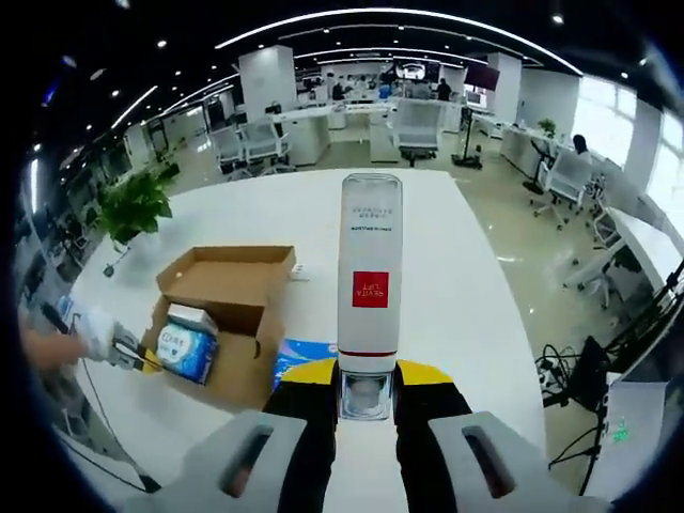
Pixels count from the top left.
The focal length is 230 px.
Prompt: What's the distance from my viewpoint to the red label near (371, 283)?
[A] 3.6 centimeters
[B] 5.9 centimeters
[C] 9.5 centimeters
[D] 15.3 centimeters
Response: [C]

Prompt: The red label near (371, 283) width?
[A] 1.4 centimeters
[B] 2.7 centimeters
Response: [A]

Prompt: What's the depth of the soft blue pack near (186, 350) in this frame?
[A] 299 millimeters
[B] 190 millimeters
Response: [A]

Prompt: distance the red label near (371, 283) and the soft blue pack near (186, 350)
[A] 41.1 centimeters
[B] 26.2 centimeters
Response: [A]

